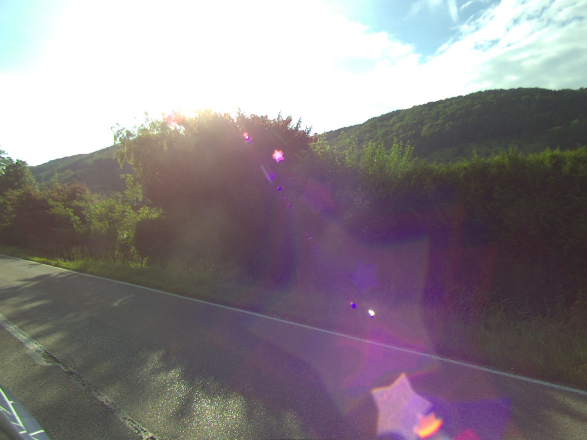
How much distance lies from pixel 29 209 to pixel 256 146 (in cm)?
2021

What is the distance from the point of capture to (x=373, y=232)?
374 inches

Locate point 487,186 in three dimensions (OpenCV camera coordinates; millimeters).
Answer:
(4439, -756, 8333)

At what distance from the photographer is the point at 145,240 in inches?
690

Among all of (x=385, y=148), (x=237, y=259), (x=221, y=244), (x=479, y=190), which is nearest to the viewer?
(x=479, y=190)

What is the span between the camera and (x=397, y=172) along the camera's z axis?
9726 mm

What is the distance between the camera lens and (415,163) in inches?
376

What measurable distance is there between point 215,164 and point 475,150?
9312mm

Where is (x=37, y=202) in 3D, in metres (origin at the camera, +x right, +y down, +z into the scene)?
(-16.50, -1.09, 23.77)

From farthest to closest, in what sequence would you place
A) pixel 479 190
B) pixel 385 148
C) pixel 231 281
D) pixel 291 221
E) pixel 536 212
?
pixel 291 221 → pixel 231 281 → pixel 385 148 → pixel 479 190 → pixel 536 212

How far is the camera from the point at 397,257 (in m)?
10.1

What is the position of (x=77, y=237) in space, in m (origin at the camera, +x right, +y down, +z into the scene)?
(-12.28, 0.95, 21.00)

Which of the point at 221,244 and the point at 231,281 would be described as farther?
the point at 221,244

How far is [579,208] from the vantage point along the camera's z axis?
7129 mm

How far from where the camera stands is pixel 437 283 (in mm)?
9071

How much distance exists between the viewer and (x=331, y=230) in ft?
34.1

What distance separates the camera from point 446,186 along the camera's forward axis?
887 cm

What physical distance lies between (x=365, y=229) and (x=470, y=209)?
2.60m

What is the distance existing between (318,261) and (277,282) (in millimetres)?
2122

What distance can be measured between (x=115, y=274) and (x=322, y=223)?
6.27m

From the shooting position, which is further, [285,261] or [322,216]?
[285,261]

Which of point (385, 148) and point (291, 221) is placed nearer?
point (385, 148)

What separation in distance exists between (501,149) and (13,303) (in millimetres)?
10583
